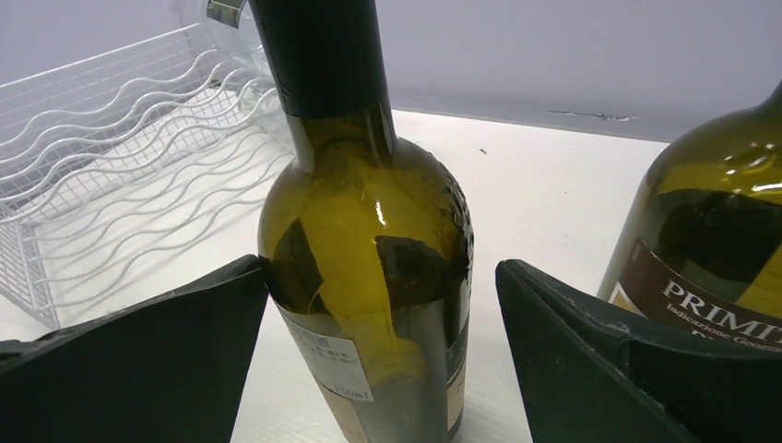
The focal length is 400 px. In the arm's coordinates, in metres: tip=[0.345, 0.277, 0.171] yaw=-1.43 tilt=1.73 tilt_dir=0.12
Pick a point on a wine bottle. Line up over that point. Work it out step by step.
Wine bottle: pixel (365, 231)
Going straight down, the gripper lands at: (414, 442)
Gap right in the image ~ 0.001 m
Gap up in the image ~ -0.021 m, after correcting for the viewing angle (in raw pixels, the point is above the landing spot)
Image right, in the arm's axes = (cos(yaw), sin(yaw)) = (cos(-1.43), sin(-1.43)) = (0.140, -0.990)
Image up, in the arm's axes = (-sin(yaw), cos(yaw)) = (0.990, 0.140)
Move = gap right * image right + gap up * image up = 0.001 * (0.140, -0.990) + (-0.021) * (0.990, 0.140) = (-0.021, -0.004) m
New position = tip + move = (0.345, 0.277) + (-0.021, -0.004) = (0.324, 0.273) m
Distance to move = sqrt((-0.021)**2 + (-0.004)**2) = 0.021 m
Lined up before moving (within 0.02 m)? 0.021 >= 0.02, so no
